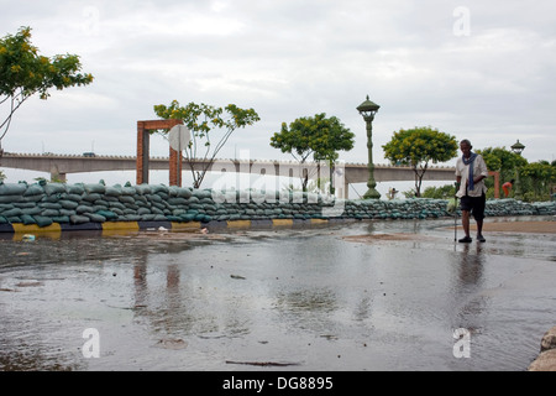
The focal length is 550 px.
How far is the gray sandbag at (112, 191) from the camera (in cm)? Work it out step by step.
Opposite edges: (104, 191), (120, 191)
Physical span ≈ 34.7 cm
Apparent span = 120 - 104 = 16 px
Distance from the camera = focal length * physical span / apparent span = 550 * 34.7 / 16 = 1192.8 cm
